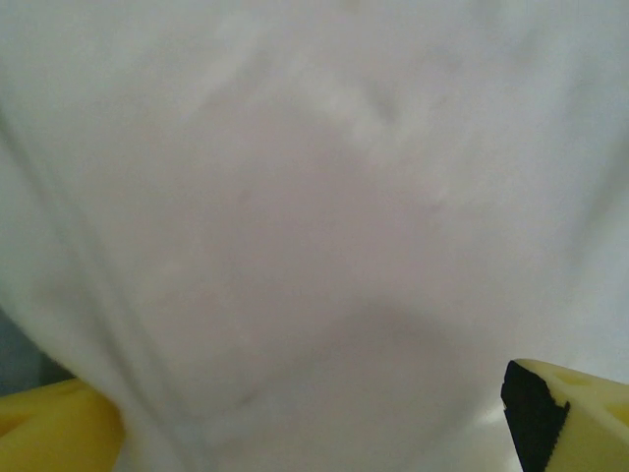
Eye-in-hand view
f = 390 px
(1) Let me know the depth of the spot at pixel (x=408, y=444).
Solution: 11.6 cm, roughly.
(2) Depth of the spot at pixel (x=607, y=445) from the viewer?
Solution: Roughly 6.2 cm from the viewpoint.
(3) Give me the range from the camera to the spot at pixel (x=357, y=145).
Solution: It's about 10.7 cm away.
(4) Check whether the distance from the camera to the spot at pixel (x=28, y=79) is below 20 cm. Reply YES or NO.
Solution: YES
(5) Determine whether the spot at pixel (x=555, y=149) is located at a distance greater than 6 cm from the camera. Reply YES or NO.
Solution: YES
